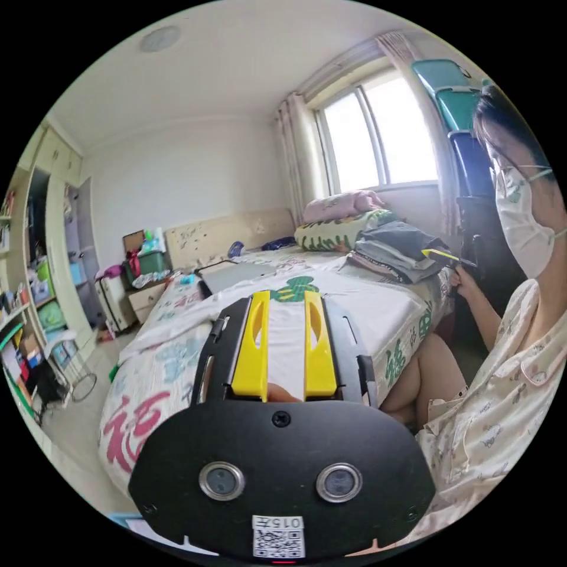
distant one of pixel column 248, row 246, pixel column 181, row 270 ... pixel column 248, row 246
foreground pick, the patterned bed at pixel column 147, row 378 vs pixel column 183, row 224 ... patterned bed at pixel column 147, row 378
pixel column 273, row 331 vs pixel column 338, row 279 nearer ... pixel column 273, row 331
